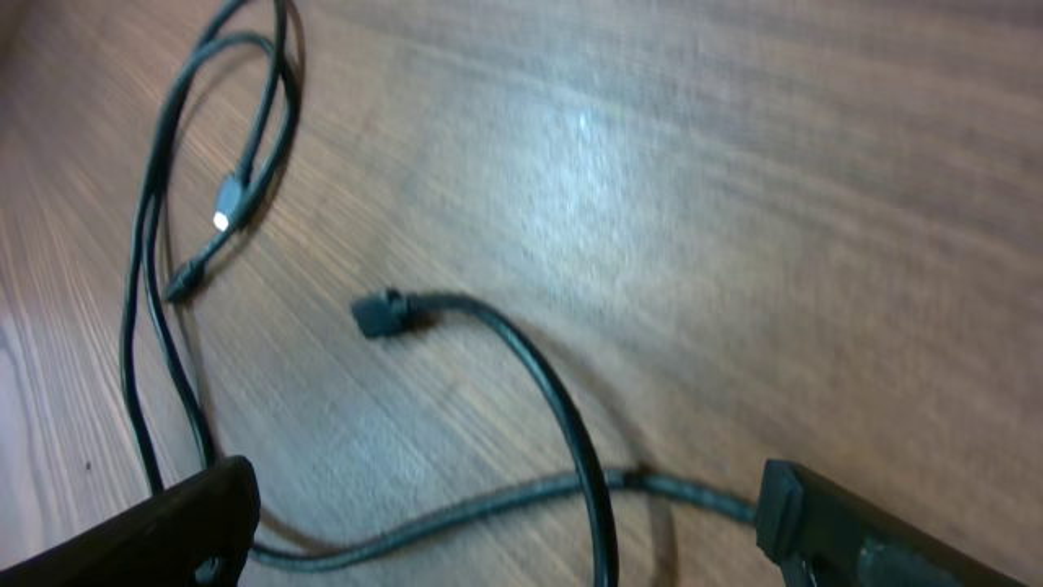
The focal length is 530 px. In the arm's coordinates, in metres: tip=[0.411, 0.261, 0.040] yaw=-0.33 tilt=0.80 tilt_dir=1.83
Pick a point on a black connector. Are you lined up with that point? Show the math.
Black connector: pixel (382, 312)
Going straight down, the gripper lands at: (600, 465)
Gap right in the picture ≈ -0.077 m
Gap up in the picture ≈ 0.045 m
Picture right, in the arm's axes = (cos(yaw), sin(yaw)) = (cos(-0.33), sin(-0.33)) = (0.946, -0.324)
Picture up, in the arm's axes = (-sin(yaw), cos(yaw)) = (0.324, 0.946)
Move = gap right × picture right + gap up × picture up = -0.077 × (0.946, -0.324) + 0.045 × (0.324, 0.946) = (-0.058, 0.068) m
Goal = tip + move = (0.411, 0.261) + (-0.058, 0.068) = (0.353, 0.329) m
Length of the move = √((-0.058)² + 0.068²) = 0.089 m
Lined up (within 0.02 m)? 0.089 ≥ 0.02, so no
